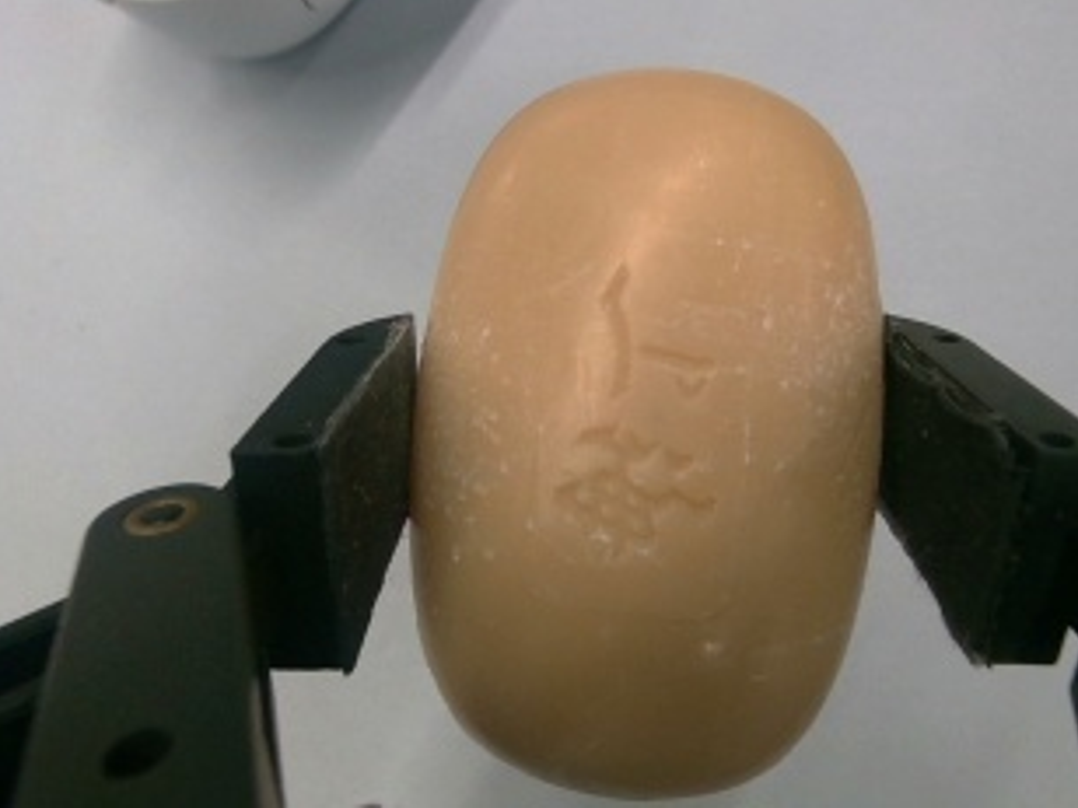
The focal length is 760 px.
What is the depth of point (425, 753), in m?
0.187
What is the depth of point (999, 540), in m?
0.076
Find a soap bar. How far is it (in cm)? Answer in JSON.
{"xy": [645, 466], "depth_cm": 7.9}
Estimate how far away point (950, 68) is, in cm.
20.8
